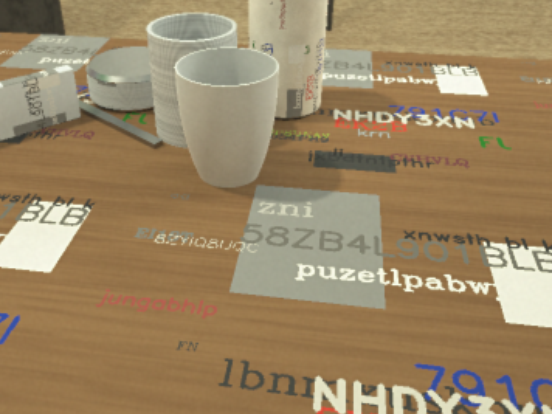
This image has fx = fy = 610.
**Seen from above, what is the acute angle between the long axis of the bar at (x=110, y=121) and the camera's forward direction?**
Roughly 51°

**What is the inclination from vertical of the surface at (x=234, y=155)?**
Roughly 11°

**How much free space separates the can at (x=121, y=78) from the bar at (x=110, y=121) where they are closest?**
Roughly 5 millimeters

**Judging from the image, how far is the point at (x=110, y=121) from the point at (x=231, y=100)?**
Roughly 170 millimeters

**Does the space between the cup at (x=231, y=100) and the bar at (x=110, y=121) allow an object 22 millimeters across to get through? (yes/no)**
Yes

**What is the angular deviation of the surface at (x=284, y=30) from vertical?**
Roughly 0°

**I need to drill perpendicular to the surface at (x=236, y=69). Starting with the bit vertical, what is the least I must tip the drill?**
Roughly 88°

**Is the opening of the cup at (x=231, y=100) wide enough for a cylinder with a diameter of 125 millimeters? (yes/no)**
No

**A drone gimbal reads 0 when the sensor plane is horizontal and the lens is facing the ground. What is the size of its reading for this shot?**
Roughly 55°

